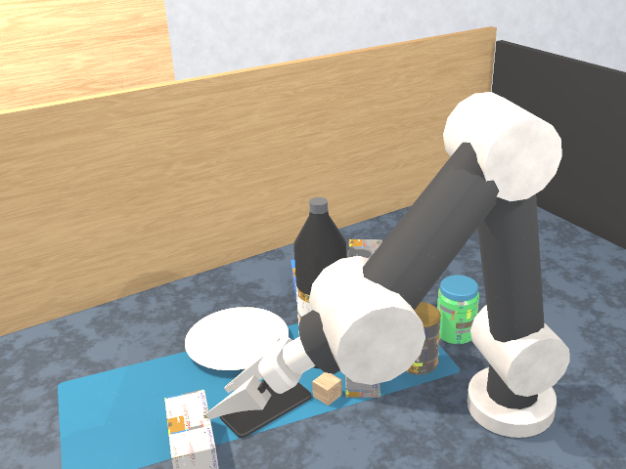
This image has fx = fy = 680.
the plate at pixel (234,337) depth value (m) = 1.295
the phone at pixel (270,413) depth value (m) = 1.105
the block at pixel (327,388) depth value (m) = 1.113
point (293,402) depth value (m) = 1.127
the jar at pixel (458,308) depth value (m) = 1.207
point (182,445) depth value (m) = 0.977
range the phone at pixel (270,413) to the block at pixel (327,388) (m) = 0.100
